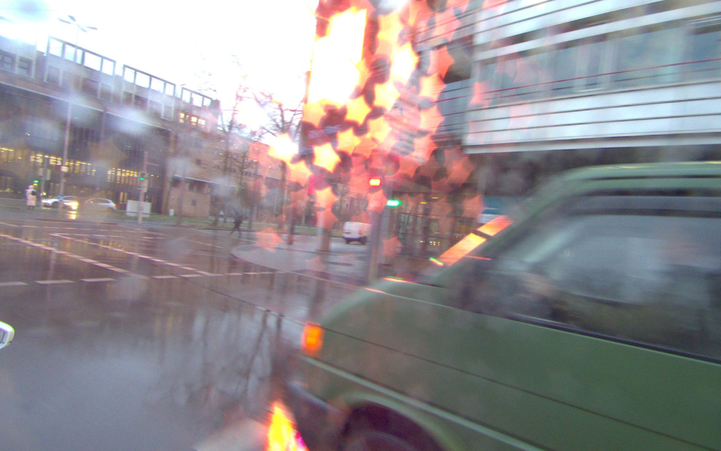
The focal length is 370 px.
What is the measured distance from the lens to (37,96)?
152 feet

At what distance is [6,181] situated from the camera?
139ft

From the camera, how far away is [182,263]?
1101 cm

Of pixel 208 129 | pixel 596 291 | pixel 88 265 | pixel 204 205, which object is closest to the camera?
pixel 596 291

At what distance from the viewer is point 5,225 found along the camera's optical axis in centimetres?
1486

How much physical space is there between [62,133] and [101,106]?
27.5 metres

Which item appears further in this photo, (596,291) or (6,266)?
(6,266)

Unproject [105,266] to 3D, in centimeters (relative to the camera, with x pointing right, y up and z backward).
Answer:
(-614, -71, -886)

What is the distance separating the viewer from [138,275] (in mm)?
8328

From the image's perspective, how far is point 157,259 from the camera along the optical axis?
1143 centimetres

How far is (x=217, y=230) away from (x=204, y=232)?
114 inches

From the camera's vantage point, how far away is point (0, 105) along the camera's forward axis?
4175cm

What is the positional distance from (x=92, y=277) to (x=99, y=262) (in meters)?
2.32

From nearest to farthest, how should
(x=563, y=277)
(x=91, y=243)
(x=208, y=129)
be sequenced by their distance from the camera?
(x=563, y=277), (x=91, y=243), (x=208, y=129)

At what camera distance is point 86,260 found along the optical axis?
932 centimetres

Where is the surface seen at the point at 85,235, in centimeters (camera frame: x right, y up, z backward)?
(-1113, -1, -1492)

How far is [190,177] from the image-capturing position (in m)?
61.7

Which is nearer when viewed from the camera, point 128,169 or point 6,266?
point 6,266

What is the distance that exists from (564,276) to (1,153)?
64.7 metres

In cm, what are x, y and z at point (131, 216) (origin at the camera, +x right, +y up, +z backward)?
(-2147, 169, -3448)

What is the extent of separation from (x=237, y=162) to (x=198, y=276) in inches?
1717

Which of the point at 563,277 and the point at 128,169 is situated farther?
the point at 128,169

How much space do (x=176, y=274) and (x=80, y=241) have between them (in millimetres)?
6654
